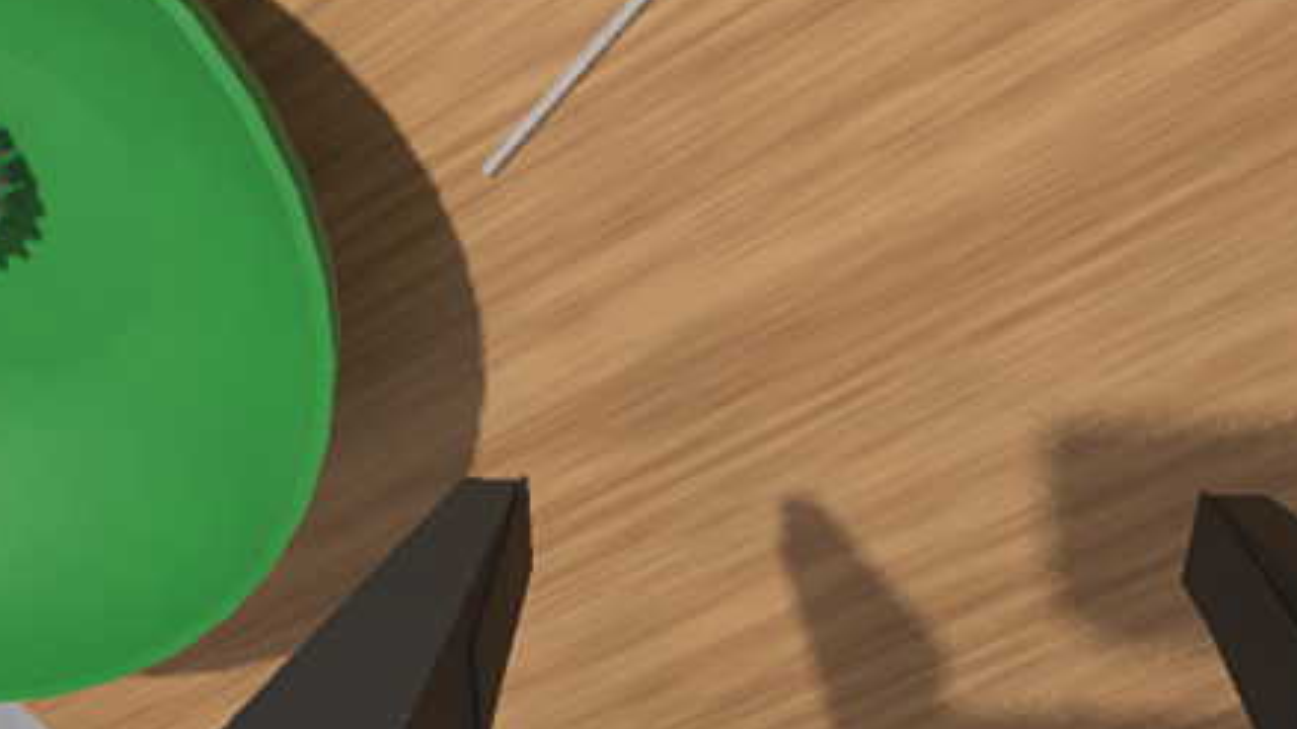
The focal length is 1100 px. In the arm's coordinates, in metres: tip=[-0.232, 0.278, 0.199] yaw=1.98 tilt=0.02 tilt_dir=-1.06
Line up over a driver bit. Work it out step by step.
Driver bit: pixel (567, 81)
Going straight down, the gripper lands at: (811, 216)
Error right in the image ~ -0.054 m
Error up in the image ~ 0.030 m
Image right, in the arm's axes = (cos(yaw), sin(yaw)) = (cos(1.98), sin(1.98)) = (-0.398, 0.917)
Image up, in the arm's axes = (-sin(yaw), cos(yaw)) = (-0.917, -0.398)
Move = error right * image right + error up * image up = -0.054 * (-0.398, 0.917) + 0.030 * (-0.917, -0.398) = (-0.006, -0.061) m
Target = tip + move = (-0.232, 0.278) + (-0.006, -0.061) = (-0.238, 0.217) m
Length of the move = sqrt((-0.006)**2 + (-0.061)**2) = 0.061 m
Lined up already (within 0.02 m)? 0.061 >= 0.02, so no
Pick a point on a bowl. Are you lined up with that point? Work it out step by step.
Bowl: pixel (63, 354)
Going straight down, the gripper lands at: (811, 216)
Error right in the image ~ -0.179 m
Error up in the image ~ -0.038 m
Image right, in the arm's axes = (cos(yaw), sin(yaw)) = (cos(1.98), sin(1.98)) = (-0.398, 0.917)
Image up, in the arm's axes = (-sin(yaw), cos(yaw)) = (-0.917, -0.398)
Move = error right * image right + error up * image up = -0.179 * (-0.398, 0.917) + (-0.038) * (-0.917, -0.398) = (0.106, -0.149) m
Target = tip + move = (-0.232, 0.278) + (0.106, -0.149) = (-0.126, 0.129) m
Length of the move = sqrt(0.106**2 + (-0.149)**2) = 0.183 m
Lined up (within 0.02 m)? 0.183 >= 0.02, so no
